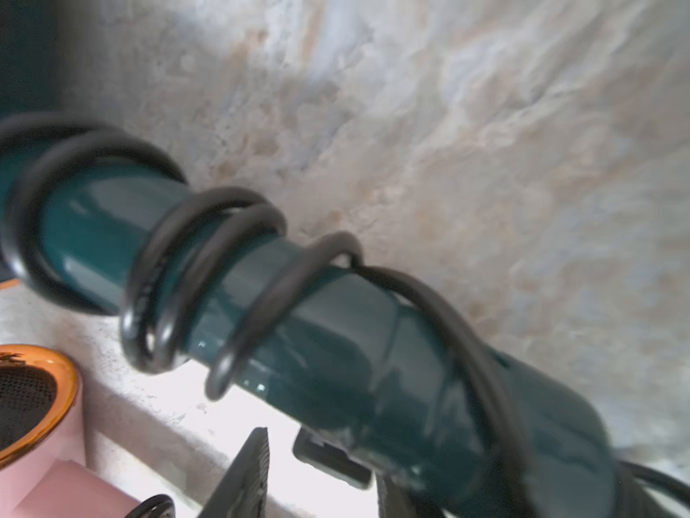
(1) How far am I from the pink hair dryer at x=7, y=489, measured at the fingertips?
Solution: 0.148 m.
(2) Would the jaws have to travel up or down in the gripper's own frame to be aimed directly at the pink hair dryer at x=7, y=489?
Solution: Down.
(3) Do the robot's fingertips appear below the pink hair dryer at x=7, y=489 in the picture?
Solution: No.
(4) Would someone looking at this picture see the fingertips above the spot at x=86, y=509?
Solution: Yes.
